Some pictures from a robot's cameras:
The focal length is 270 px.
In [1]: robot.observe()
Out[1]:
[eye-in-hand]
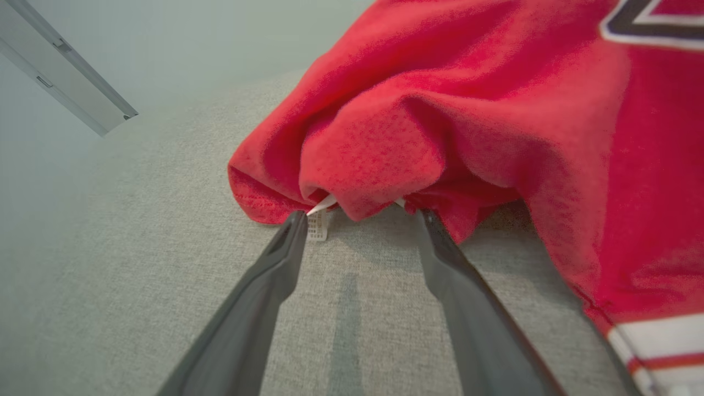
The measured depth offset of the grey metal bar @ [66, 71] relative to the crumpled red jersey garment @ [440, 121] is 66 cm.
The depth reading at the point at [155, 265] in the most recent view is 19 cm.
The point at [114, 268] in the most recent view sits 21 cm from the camera.
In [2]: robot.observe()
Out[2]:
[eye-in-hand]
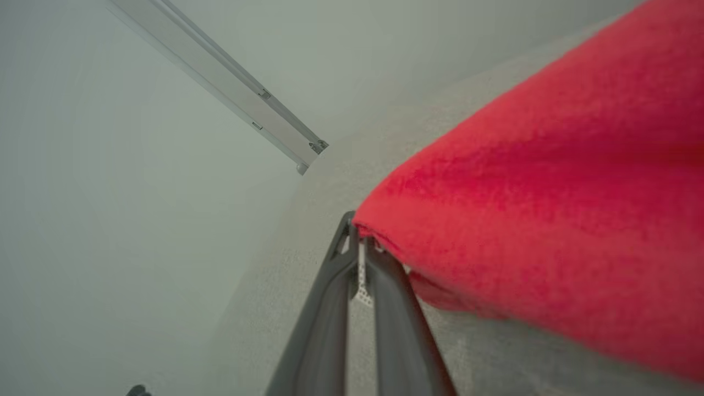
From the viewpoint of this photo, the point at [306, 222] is 44 cm away.
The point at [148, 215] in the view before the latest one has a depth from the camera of 24 cm.
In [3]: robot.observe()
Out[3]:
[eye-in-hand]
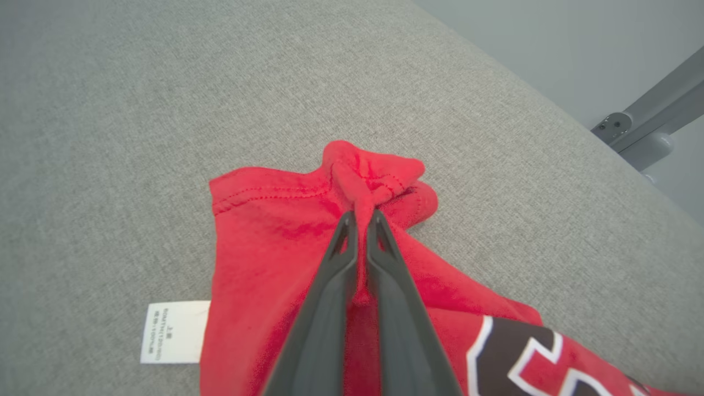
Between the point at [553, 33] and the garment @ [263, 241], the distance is 53 cm.
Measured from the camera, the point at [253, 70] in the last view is 19 cm away.
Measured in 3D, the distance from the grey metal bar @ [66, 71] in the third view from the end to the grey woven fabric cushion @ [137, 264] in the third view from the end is 97 cm.
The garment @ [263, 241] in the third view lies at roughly 13 cm from the camera.
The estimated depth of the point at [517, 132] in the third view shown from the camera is 19 cm.
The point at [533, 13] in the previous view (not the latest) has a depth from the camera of 46 cm.
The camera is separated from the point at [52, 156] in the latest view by 16 cm.
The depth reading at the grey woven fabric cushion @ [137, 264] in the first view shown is 20 cm.
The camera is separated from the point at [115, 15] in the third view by 22 cm.
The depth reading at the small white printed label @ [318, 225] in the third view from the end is 17 cm.
